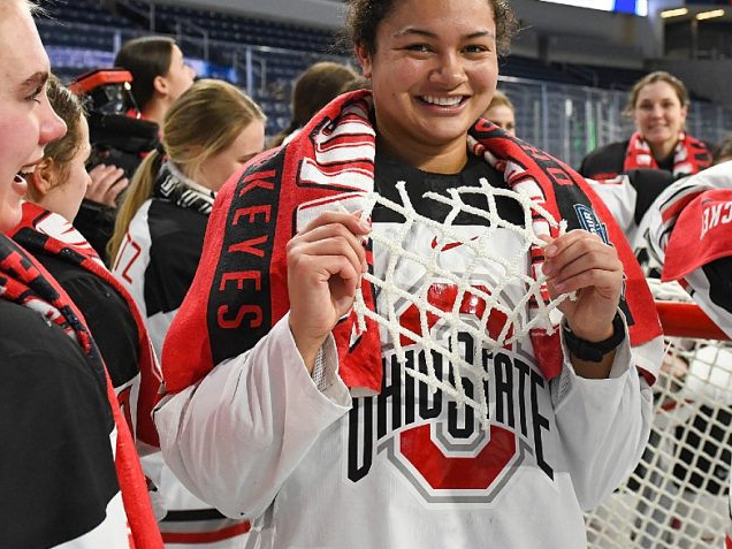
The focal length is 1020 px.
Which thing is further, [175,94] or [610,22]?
[610,22]

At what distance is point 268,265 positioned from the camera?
1252mm

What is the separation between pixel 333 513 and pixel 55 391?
0.50 meters

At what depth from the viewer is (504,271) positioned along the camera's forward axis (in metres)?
1.33

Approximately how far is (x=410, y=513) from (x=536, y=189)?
459mm

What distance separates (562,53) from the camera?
2004 cm

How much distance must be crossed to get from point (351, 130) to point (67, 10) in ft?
36.4

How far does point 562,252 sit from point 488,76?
311 mm

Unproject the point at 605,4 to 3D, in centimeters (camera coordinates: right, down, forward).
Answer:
(485, -547, 2029)

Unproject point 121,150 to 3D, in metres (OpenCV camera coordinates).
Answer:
(-0.66, -0.34, 2.77)

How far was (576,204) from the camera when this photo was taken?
1.37 m

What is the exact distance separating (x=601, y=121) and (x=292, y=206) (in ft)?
27.8

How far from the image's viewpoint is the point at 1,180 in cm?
92

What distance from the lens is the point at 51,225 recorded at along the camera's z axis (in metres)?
1.57

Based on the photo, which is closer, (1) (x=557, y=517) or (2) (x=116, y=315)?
(1) (x=557, y=517)

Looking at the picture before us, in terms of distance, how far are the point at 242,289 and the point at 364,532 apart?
1.06 ft

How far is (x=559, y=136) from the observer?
8.65 metres

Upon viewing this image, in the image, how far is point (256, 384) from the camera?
118 cm

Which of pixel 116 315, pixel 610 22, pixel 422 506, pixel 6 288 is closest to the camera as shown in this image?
pixel 6 288

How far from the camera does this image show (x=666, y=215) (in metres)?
1.77

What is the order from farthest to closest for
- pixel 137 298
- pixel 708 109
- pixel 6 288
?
pixel 708 109, pixel 137 298, pixel 6 288

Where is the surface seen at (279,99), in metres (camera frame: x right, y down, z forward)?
(-0.83, -1.67, 9.69)

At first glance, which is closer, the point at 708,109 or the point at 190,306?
the point at 190,306
